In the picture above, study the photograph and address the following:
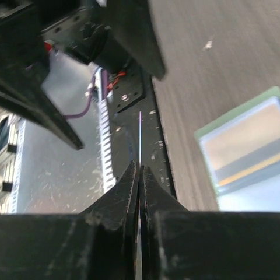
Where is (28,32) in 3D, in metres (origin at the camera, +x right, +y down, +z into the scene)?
(-0.076, -0.074, 0.174)

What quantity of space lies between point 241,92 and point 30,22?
224mm

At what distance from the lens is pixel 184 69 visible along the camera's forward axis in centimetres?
35.9

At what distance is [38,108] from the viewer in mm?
157

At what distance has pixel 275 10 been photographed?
28.2 cm

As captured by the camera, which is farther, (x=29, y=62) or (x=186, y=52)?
(x=186, y=52)

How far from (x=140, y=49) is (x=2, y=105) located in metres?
0.114

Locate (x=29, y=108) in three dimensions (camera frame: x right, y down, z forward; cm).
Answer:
(-7.6, -2.2, 17.5)

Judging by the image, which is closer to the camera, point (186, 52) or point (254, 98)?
point (254, 98)

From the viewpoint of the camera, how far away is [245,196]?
0.243 m

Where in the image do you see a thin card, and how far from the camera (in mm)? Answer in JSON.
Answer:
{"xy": [140, 137], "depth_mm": 381}

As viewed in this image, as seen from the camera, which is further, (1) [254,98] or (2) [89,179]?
(2) [89,179]

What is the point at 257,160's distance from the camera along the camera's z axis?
0.797 feet

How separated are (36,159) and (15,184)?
4.44 inches

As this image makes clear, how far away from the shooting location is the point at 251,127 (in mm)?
258

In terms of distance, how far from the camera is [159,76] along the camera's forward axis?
8.42 inches

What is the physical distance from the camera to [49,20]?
196 millimetres

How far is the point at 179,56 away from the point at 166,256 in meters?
0.371
